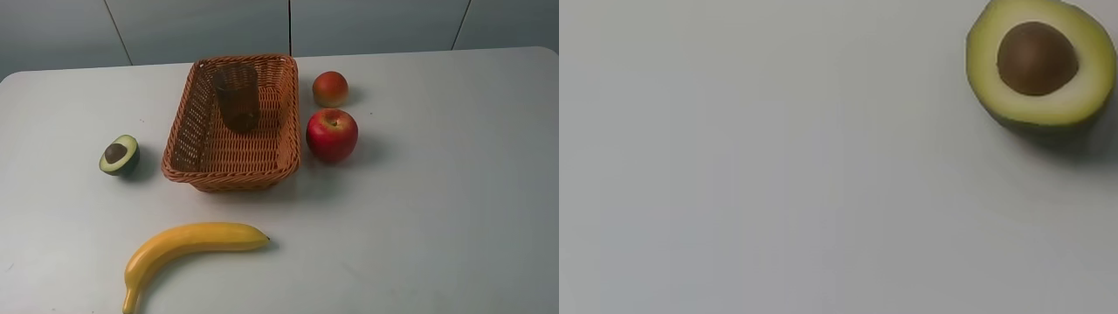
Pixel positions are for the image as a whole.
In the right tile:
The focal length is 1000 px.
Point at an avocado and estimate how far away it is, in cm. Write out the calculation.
Pixel: (1043, 58)
Edge pixels: (969, 31), (1107, 99)
Apparent span = √((1107 - 969)² + (99 - 31)²) = 154 px
Physical span ≈ 6.4 cm
Depth = focal length × physical span / apparent span = 1000 × 6.4 / 154 = 41.6 cm
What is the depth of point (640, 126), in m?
0.449
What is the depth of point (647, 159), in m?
0.438
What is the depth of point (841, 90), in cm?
46.3
